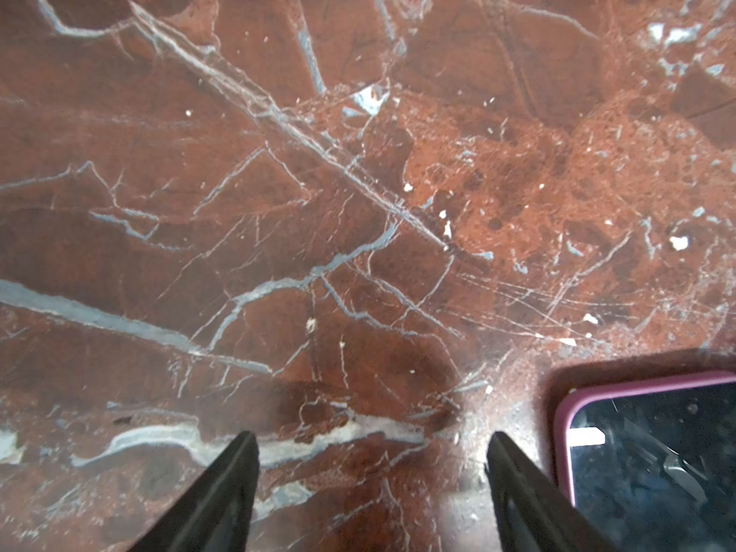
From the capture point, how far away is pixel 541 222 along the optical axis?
0.111 meters

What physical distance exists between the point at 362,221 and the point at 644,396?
11.0cm

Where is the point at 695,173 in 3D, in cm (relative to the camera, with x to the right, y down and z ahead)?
(12.1, -3.6, 11.1)

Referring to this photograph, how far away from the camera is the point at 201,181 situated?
0.113 m

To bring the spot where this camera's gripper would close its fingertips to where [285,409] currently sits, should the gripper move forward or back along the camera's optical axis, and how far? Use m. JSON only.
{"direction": "forward", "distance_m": 0.017}

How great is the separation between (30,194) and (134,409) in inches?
3.22

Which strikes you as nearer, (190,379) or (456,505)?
(456,505)

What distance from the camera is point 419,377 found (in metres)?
0.112

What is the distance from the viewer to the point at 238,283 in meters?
0.113

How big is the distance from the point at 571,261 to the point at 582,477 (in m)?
0.070

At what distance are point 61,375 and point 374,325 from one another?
11.4cm

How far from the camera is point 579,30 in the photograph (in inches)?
4.37

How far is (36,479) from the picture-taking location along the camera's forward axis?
0.375ft

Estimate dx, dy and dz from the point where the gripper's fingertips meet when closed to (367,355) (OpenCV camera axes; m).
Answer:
(-0.003, -0.023, 0.017)

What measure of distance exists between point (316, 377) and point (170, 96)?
109mm

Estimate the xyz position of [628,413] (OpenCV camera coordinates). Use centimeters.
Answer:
(8.7, 4.3, 10.1)

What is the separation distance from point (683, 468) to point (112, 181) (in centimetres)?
22.1

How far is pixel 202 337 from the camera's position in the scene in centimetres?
11.3

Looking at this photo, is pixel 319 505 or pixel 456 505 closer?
pixel 456 505

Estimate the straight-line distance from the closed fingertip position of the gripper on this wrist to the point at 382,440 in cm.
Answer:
1.8

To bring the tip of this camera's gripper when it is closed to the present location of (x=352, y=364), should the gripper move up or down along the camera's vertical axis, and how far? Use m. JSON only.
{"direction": "up", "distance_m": 0.020}

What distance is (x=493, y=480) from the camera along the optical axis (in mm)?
89

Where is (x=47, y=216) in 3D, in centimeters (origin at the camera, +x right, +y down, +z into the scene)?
(-11.6, -2.0, 11.4)

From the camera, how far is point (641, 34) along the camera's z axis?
11.1cm
